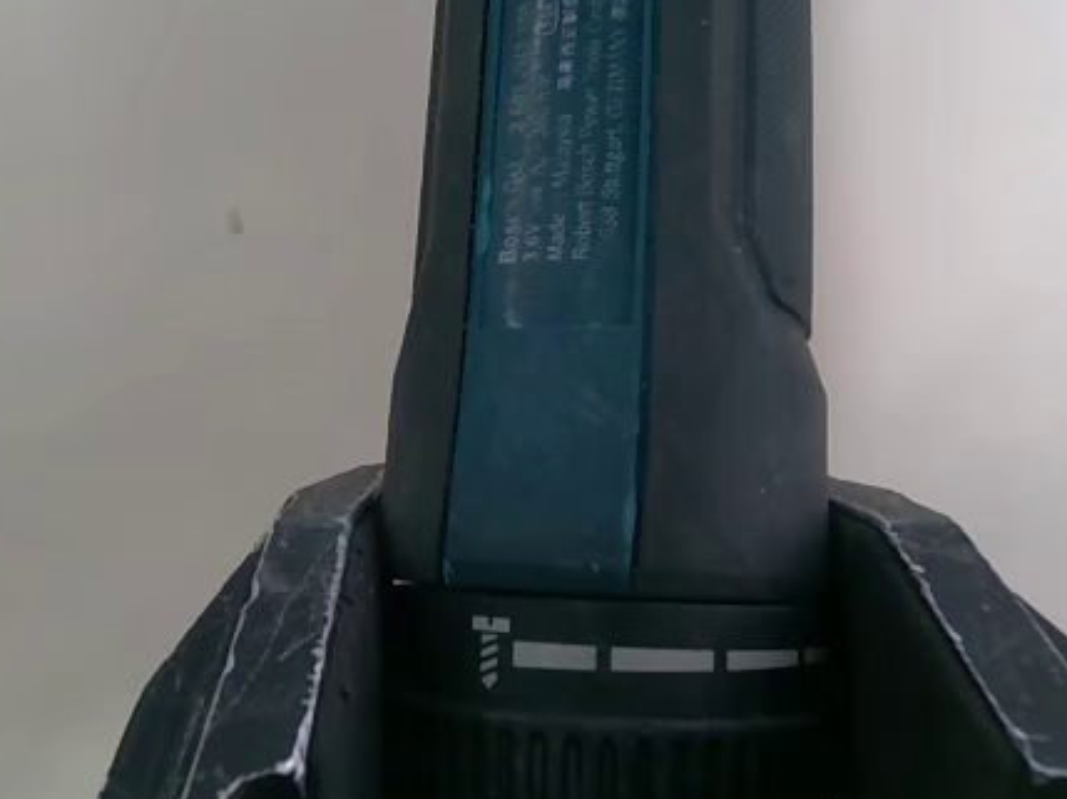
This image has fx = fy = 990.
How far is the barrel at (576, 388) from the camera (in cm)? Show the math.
Actual size ≈ 3.3 cm
Edge pixels: (394, 391), (819, 385)
Apparent size = sqrt((819 - 394)^2 + (391 - 385)^2) = 425 px
Distance from the camera = focal length * actual size / apparent size = 990 * 3.3 / 425 = 7.7 cm
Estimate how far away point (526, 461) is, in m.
0.073
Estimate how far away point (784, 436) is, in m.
0.075
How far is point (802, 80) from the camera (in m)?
0.082
